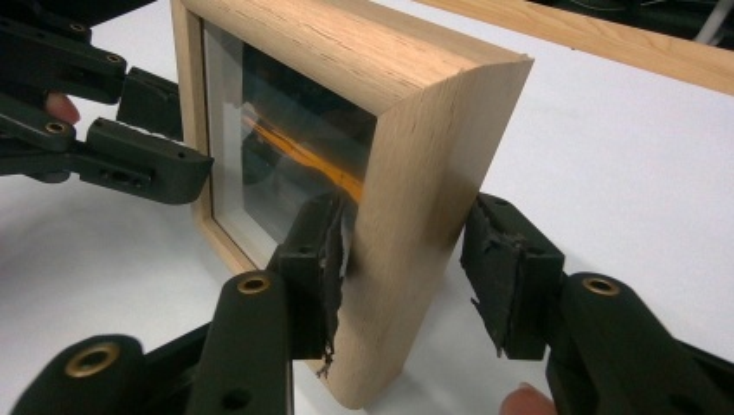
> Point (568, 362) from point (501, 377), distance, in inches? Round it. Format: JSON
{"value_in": 3}
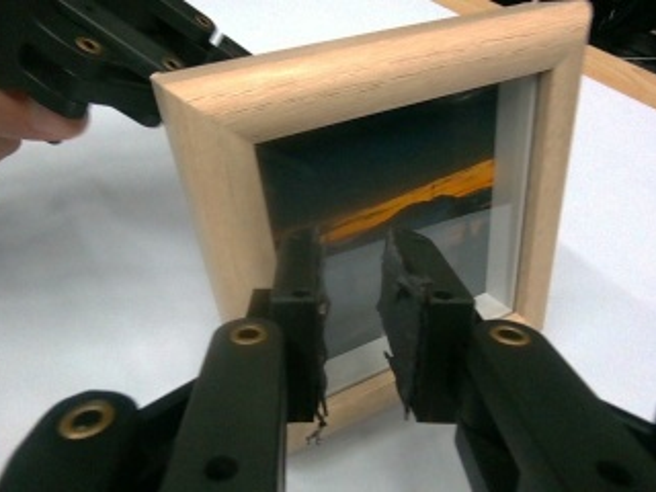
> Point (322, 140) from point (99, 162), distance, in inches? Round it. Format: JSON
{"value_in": 7}
